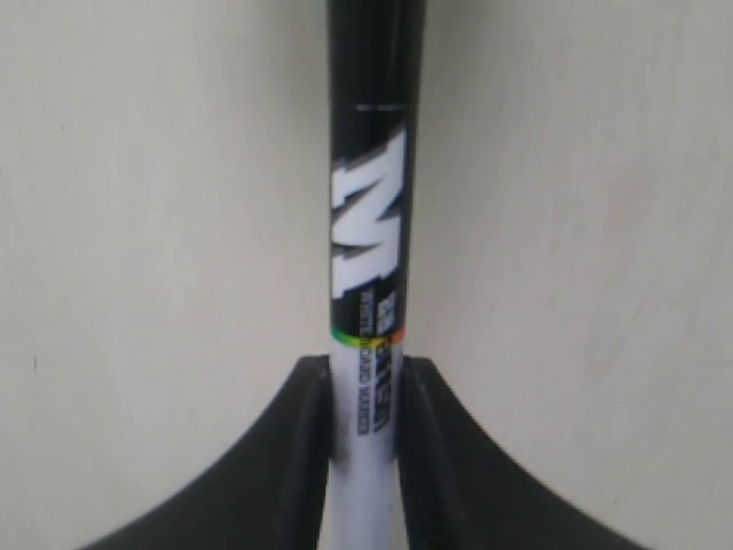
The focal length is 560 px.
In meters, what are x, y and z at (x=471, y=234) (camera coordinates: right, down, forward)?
(0.027, -0.004, 0.142)

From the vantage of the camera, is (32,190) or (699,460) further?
(32,190)

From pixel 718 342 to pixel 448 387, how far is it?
0.242ft

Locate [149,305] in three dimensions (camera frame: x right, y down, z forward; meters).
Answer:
(-0.071, 0.018, 0.186)

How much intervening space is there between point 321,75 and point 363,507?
3.84 inches

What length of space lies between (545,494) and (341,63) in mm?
62

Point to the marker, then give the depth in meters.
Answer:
(373,253), 0.087 meters

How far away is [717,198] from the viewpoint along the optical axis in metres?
0.121

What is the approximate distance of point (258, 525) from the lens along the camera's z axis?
2.44 inches

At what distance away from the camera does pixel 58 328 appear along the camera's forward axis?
0.680 feet

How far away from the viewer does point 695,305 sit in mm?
131

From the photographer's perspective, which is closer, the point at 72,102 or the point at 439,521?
the point at 439,521

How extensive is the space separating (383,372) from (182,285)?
0.102 m

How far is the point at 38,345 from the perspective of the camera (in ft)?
0.706

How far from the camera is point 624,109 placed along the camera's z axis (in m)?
0.120

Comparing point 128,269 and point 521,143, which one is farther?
point 128,269

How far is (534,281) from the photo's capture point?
5.57 inches

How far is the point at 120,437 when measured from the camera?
216mm
